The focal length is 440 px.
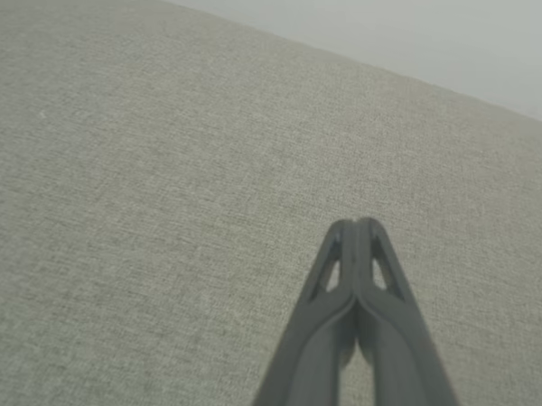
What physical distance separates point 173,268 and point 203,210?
0.039 metres

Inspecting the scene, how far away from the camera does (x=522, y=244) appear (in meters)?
0.251

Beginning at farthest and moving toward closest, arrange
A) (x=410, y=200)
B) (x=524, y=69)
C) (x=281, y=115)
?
(x=524, y=69) > (x=281, y=115) > (x=410, y=200)

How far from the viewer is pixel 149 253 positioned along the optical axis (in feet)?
0.724

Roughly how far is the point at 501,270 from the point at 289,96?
0.670 feet

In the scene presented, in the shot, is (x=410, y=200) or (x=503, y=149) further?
(x=503, y=149)

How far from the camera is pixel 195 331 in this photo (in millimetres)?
196

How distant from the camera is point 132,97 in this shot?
313mm

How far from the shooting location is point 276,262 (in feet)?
0.735

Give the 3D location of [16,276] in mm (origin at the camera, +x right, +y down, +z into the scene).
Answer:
(-104, 31, 208)

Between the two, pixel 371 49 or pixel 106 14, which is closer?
pixel 106 14

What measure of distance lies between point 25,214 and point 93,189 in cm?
3.1

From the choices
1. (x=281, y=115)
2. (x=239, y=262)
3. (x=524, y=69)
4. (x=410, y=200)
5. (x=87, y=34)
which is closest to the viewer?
(x=239, y=262)

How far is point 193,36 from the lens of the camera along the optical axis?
41.3cm

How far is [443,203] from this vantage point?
27.2 cm

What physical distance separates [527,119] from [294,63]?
246 millimetres

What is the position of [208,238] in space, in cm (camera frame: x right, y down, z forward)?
(-3.0, 1.8, 23.1)

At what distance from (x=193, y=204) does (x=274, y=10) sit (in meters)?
0.485

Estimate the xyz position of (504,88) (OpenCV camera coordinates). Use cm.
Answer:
(34.6, -17.4, 60.1)

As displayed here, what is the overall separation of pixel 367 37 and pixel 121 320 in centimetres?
55.0

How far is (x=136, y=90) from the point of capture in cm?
32.1

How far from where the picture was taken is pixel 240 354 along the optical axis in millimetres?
191

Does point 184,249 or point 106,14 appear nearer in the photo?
point 184,249
